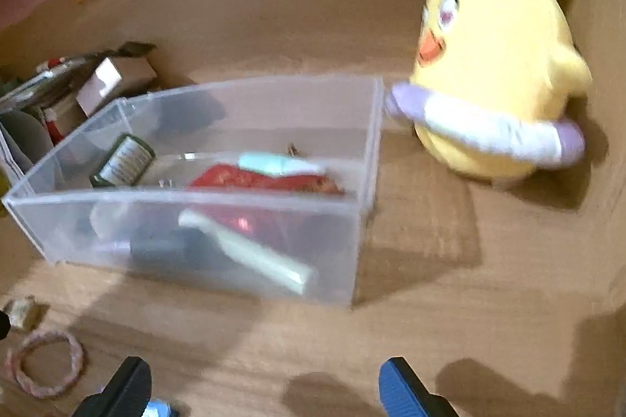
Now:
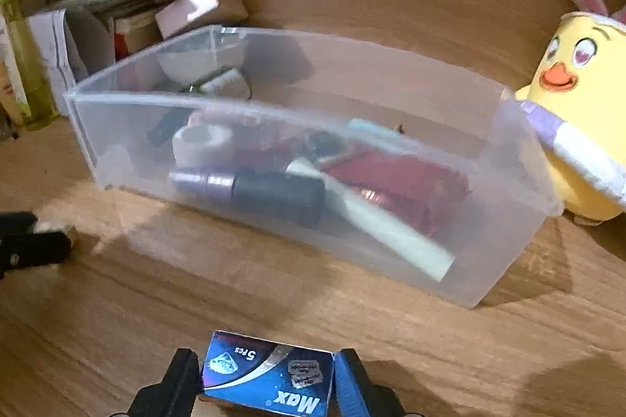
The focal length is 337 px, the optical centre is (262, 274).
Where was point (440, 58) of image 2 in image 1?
[334, 64]
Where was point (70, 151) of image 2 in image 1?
hidden
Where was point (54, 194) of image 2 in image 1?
[21, 274]
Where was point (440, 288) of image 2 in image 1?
[310, 297]
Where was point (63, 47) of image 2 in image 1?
[4, 145]
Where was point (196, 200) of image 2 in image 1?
[116, 263]
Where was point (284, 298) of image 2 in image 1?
[178, 331]
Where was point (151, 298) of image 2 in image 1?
[89, 348]
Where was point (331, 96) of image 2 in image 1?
[227, 136]
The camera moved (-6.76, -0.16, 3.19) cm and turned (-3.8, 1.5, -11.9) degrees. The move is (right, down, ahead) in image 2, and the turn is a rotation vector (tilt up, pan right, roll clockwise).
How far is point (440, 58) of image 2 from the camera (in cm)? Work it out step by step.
Same point in image 1: (334, 64)
Lens distortion: too large to triangulate
Depth by eye ≈ 25.6 cm
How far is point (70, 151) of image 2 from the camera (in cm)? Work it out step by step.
Same point in image 1: hidden, so can't triangulate
Depth by eye ≈ 26.4 cm
